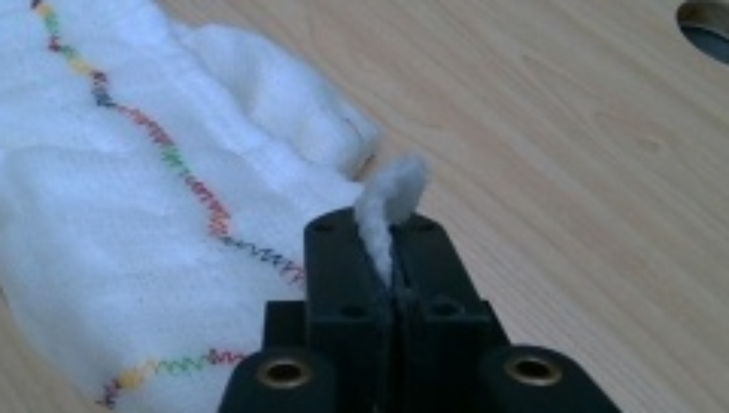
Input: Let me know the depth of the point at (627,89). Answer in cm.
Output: 28.8 cm from the camera.
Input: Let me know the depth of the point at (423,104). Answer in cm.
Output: 26.1 cm from the camera.
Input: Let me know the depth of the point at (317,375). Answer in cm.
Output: 6.6 cm from the camera.
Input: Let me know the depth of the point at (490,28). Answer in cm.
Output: 29.5 cm from the camera.
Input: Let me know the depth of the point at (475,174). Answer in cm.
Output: 24.5 cm from the camera.
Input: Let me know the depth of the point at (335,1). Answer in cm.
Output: 28.8 cm from the camera.
